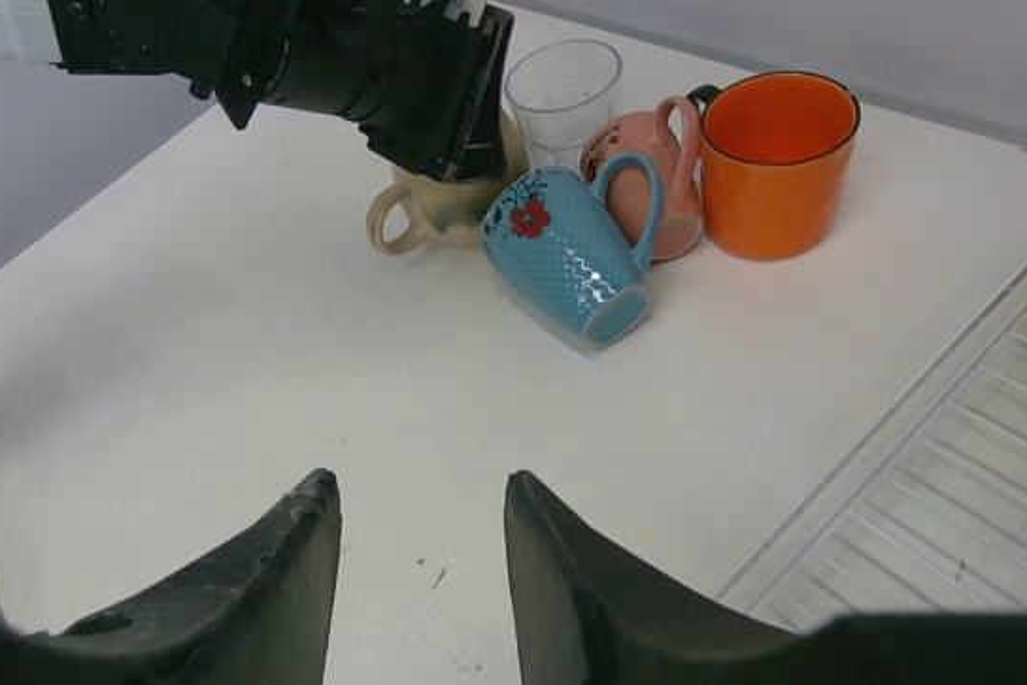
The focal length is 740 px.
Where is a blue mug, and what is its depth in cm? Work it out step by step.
Pixel: (554, 242)
Endpoints: (484, 230), (651, 254)
Size in the image = sqrt((651 - 484)^2 + (254 - 230)^2) = 169 px
Real size ≈ 10.7 cm
Distance from the camera = focal length * real size / size in the image = 740 * 10.7 / 169 = 46.9 cm
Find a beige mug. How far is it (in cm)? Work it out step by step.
Pixel: (446, 214)
Endpoints: (370, 240), (528, 160)
Size in the image = sqrt((528 - 370)^2 + (240 - 160)^2) = 177 px
Real size ≈ 12.8 cm
Distance from the camera = focal length * real size / size in the image = 740 * 12.8 / 177 = 53.5 cm
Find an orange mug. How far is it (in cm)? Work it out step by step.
Pixel: (780, 129)
Endpoints: (770, 75), (795, 254)
Size in the image = sqrt((795 - 770)^2 + (254 - 75)^2) = 181 px
Real size ≈ 11.4 cm
Distance from the camera = focal length * real size / size in the image = 740 * 11.4 / 181 = 46.6 cm
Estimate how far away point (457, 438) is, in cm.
48.1
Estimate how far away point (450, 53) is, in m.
0.401
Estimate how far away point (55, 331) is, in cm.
67.9
